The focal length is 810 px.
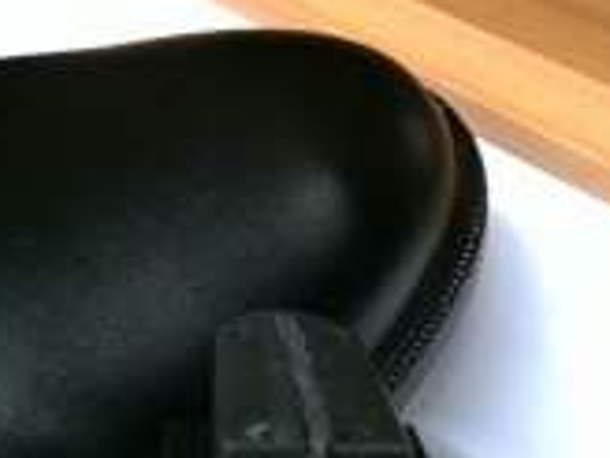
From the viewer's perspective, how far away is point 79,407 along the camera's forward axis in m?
0.096

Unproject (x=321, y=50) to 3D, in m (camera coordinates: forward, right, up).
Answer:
(0.156, 0.002, 0.033)

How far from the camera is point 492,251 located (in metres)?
0.169

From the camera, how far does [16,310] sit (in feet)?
0.339

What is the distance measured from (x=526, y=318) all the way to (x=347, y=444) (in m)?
0.094

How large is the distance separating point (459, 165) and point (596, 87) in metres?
0.045

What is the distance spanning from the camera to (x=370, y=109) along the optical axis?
0.459 ft

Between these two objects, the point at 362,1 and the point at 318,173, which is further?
the point at 362,1

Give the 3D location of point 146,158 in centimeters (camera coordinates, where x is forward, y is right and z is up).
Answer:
(12.7, -2.5, 1.1)

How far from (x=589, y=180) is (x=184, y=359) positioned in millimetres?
106

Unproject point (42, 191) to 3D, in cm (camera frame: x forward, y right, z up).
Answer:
(12.0, -4.0, 0.6)

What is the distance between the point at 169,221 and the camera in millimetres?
117

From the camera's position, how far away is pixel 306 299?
115 mm

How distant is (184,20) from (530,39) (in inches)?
3.33

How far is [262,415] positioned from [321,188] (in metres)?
0.052

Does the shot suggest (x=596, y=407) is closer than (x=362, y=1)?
Yes

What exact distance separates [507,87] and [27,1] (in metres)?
0.128

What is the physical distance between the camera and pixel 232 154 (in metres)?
0.127

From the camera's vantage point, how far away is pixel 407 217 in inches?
5.12

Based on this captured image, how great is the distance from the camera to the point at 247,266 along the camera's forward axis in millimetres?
113
